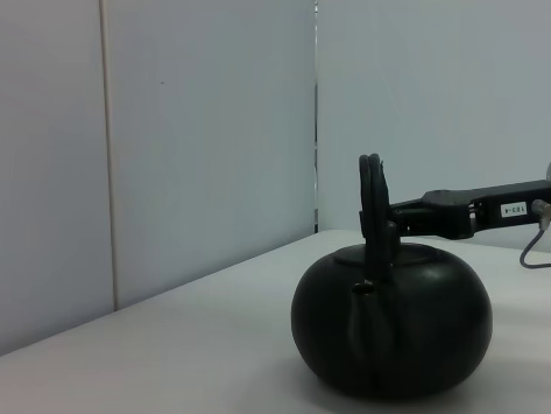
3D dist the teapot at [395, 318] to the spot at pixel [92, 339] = 27 centimeters.
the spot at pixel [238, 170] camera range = 81 centimeters.
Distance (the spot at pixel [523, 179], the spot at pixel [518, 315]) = 28 centimeters.
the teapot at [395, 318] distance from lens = 44 centimeters.
